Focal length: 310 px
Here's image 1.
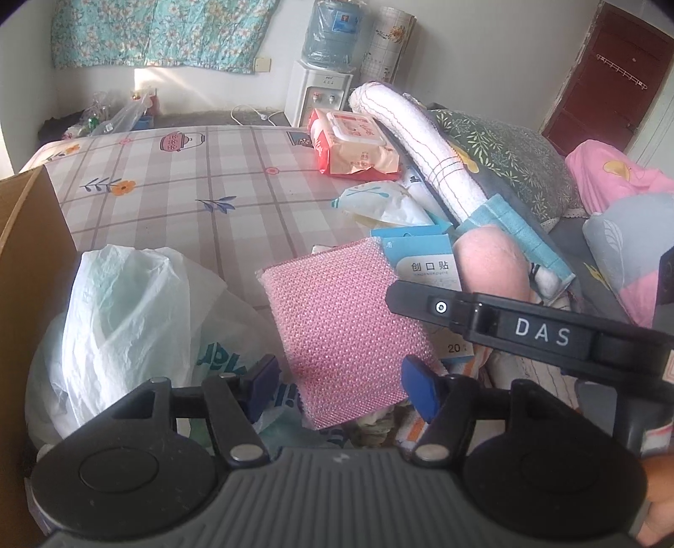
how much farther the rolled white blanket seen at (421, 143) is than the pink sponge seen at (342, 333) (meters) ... 0.24
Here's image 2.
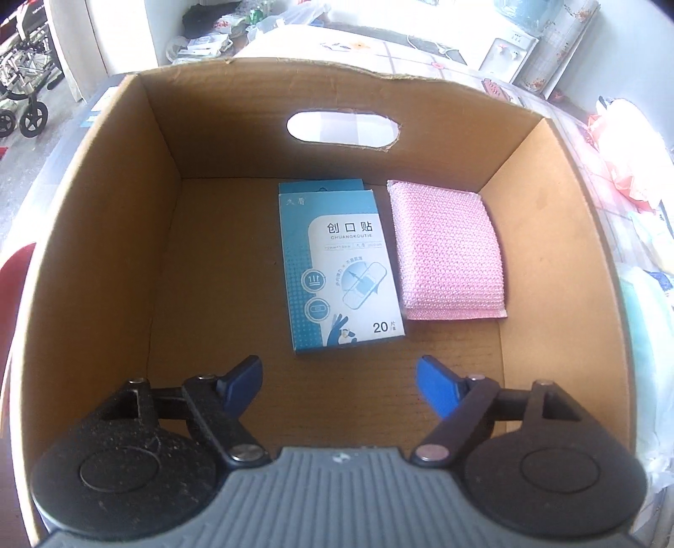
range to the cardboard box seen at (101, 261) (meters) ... 0.13
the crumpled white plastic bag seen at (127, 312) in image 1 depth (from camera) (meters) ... 0.13
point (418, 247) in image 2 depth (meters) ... 0.21
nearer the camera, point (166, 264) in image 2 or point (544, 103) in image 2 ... point (166, 264) in image 2
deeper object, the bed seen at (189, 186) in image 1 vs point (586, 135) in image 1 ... point (586, 135) in image 1
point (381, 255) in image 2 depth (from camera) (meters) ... 0.22
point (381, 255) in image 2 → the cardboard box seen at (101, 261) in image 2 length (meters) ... 0.18
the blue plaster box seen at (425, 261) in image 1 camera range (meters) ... 0.25
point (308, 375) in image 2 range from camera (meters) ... 0.20
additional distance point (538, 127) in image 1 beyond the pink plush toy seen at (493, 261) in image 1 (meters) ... 1.83
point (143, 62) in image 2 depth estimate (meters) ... 0.87
